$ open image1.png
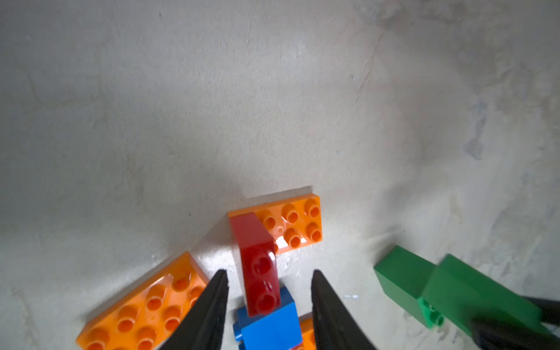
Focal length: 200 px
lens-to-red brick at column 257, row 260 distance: 8 cm
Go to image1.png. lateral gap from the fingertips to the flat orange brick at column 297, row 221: right 2 cm
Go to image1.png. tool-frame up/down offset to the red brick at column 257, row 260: up 2 cm
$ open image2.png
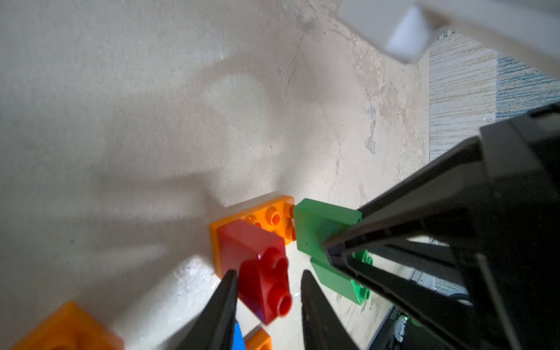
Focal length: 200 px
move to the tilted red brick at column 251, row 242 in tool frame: left 1 cm, up 2 cm and forward 0 cm
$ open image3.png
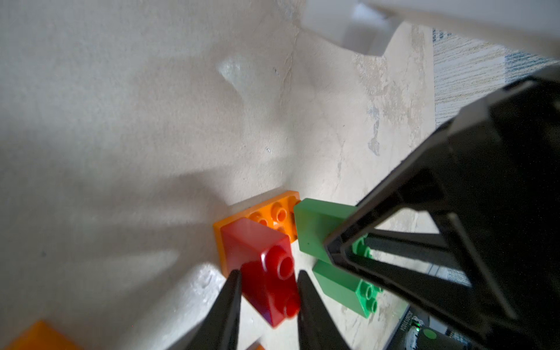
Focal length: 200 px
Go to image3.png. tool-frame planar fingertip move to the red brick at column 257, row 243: left 1 cm and up 2 cm
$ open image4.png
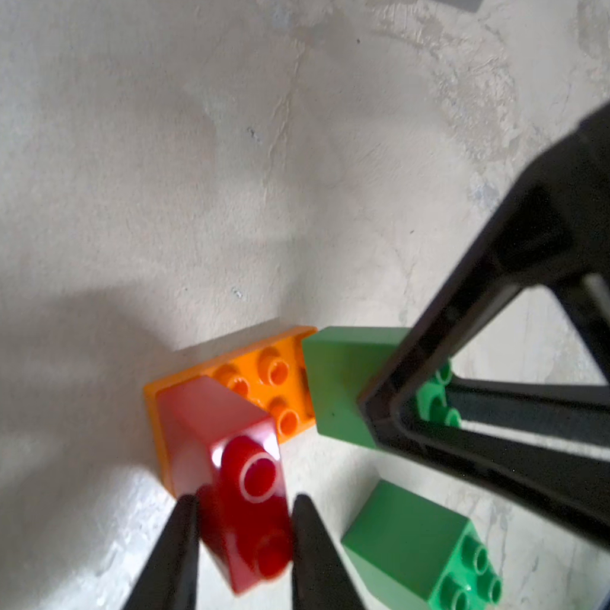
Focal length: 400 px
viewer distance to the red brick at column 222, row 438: 8 cm
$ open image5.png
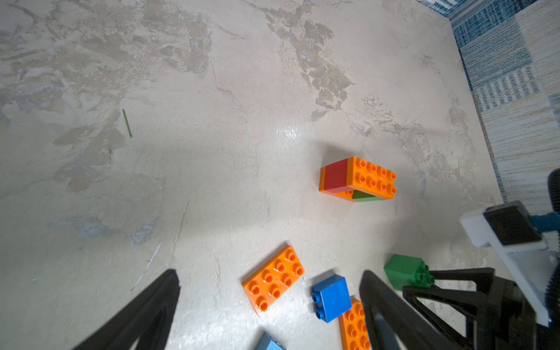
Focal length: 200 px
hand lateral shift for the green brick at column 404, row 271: right 17 cm
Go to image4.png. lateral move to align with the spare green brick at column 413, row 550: right 6 cm
